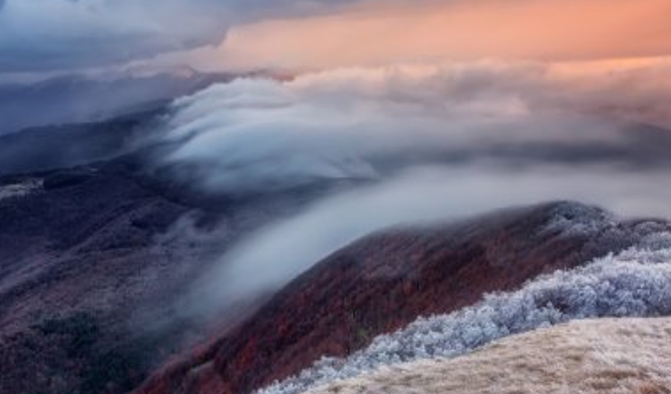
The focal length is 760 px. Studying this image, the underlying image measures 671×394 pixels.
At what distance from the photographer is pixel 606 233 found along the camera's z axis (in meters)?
43.6

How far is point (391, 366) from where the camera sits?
74.2ft

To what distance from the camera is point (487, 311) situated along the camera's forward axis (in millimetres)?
28683

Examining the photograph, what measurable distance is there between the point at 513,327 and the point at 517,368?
390 inches

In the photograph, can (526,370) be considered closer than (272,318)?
Yes

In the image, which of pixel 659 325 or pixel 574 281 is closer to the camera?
pixel 659 325

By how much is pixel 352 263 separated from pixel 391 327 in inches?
939

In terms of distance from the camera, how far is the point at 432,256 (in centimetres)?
6172

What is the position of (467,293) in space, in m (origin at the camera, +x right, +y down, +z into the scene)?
(8.44, 6.20, 47.83)

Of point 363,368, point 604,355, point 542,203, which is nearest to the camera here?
point 604,355

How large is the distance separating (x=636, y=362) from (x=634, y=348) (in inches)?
73.2

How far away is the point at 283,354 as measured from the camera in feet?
190

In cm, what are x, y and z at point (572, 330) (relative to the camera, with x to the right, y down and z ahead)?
(630, 357, 1984)

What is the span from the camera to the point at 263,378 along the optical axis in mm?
54421

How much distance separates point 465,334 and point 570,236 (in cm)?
2272

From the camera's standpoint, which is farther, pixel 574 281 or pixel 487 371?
pixel 574 281

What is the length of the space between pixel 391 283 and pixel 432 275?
473 cm

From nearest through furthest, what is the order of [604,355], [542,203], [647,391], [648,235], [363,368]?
1. [647,391]
2. [604,355]
3. [363,368]
4. [648,235]
5. [542,203]

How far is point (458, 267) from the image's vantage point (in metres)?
55.6

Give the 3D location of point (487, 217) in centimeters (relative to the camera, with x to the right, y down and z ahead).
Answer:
(1378, 190, 6831)

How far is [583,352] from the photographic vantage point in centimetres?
1624

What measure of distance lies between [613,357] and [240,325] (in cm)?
6208

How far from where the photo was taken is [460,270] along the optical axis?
54423 millimetres
